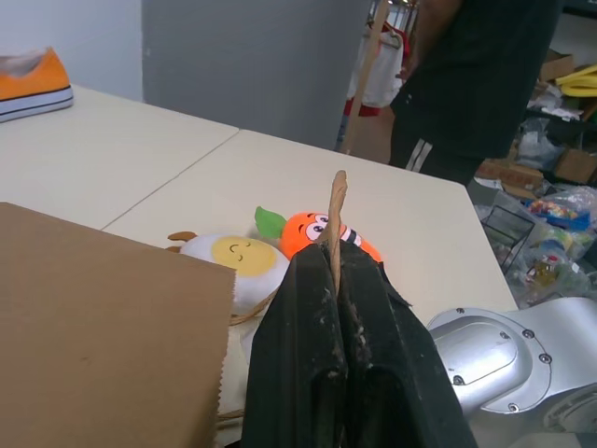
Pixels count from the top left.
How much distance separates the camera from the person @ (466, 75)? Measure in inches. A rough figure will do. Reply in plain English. The person @ (466, 75) appears at a camera distance of 34in.
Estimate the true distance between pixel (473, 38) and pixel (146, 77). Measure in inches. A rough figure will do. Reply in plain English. In the real scene, pixel (473, 38) and pixel (146, 77) are separated by 31in, point to point.
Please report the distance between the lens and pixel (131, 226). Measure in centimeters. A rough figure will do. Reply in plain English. From the viewpoint of this photo, pixel (131, 226) is 33cm away.
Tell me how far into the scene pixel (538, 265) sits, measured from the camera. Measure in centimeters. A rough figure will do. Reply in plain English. The camera is separated from pixel (538, 265) by 124cm.
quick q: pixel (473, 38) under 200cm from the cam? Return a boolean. True
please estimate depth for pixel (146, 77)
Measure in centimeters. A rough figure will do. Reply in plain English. The distance from the camera to pixel (146, 77) is 89cm.
